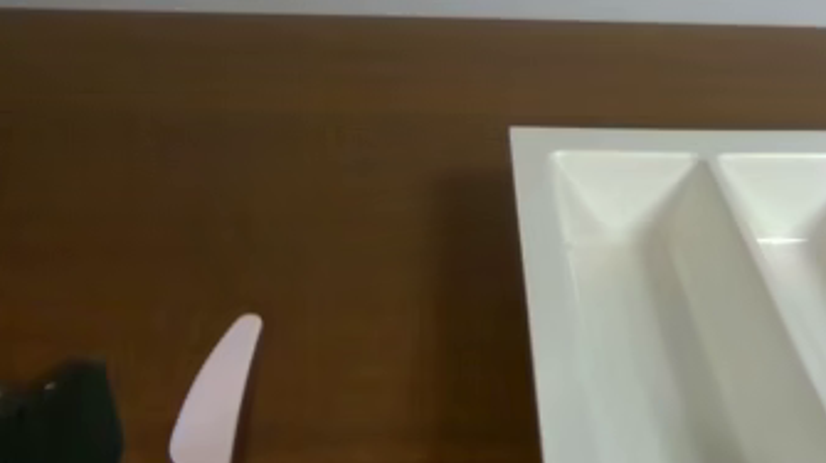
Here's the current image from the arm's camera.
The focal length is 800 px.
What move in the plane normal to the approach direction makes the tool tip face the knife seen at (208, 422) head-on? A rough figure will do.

The move is 0.10m to the left and 0.15m down.

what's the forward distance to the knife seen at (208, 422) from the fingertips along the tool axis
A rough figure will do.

0.14m in the pointing direction.

